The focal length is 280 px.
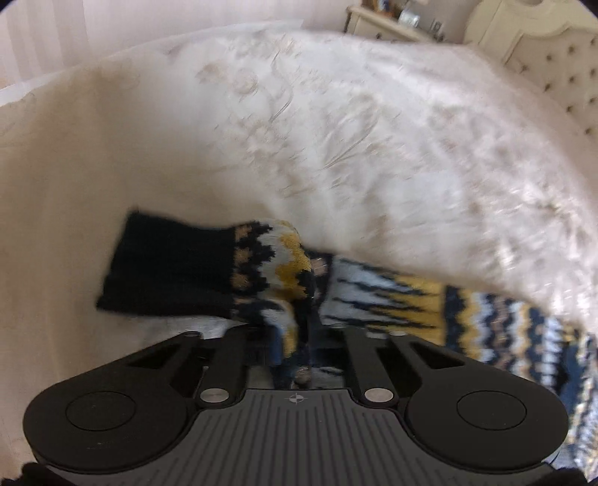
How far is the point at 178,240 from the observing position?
13.7 cm

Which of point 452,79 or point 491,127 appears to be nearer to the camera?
point 491,127

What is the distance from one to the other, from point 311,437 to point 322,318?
99 millimetres

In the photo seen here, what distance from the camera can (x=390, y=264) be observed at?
7.11 inches

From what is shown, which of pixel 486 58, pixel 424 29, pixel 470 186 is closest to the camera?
pixel 470 186

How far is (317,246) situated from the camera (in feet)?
0.559

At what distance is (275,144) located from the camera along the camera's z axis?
194 mm

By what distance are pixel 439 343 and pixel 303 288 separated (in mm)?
107

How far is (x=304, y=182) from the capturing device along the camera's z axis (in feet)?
0.621

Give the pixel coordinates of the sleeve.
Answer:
[283, 276]

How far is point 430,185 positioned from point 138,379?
0.849 feet

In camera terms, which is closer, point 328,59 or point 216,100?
point 216,100

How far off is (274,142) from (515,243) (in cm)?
27.3

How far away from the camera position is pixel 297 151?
7.87 inches

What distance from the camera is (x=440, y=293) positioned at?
17.4 cm

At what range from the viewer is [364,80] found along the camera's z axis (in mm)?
278

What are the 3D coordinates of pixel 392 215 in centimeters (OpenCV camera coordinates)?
(7.6, -2.7, 20.2)

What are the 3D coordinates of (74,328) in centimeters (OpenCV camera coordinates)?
(-11.8, 4.2, 10.7)
